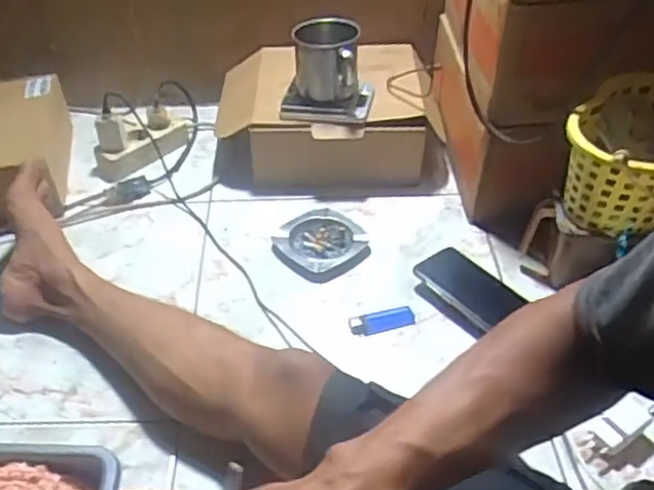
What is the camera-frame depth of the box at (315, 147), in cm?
109.0
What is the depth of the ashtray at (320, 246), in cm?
94.1
